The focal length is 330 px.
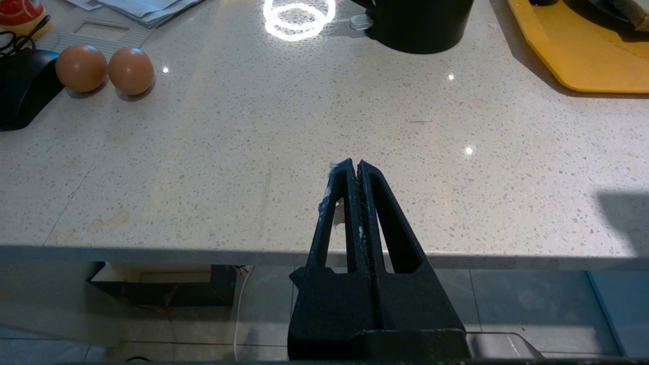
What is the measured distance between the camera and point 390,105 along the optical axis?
377mm

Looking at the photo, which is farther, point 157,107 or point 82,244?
point 157,107

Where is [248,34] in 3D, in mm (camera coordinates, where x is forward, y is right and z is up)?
(452, -105, 210)

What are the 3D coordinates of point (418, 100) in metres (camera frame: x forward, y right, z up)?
(0.381, 0.112, 0.099)

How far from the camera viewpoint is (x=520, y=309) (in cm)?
103.2

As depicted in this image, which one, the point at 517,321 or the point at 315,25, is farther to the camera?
the point at 517,321

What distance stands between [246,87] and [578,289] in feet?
4.119

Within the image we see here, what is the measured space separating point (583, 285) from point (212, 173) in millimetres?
1289

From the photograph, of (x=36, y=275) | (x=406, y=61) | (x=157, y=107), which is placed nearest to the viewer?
(x=157, y=107)

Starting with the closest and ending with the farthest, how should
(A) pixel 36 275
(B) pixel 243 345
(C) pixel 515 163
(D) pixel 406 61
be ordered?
(C) pixel 515 163
(D) pixel 406 61
(A) pixel 36 275
(B) pixel 243 345

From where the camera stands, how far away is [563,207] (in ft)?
0.996

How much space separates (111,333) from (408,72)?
1.183m

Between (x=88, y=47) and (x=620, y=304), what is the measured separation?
4.623 feet

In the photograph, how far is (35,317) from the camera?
2.542ft

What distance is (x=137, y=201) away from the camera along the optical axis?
30.9 cm

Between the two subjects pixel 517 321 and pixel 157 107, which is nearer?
pixel 157 107

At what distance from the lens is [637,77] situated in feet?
1.320

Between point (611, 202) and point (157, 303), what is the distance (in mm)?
1171

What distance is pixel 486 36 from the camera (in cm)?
45.1

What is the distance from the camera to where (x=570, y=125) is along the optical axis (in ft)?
1.180

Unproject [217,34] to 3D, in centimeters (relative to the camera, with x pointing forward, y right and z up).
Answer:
(45.1, -14.8, 20.9)

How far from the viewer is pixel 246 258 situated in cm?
29.2

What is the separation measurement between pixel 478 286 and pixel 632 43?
2.743 feet
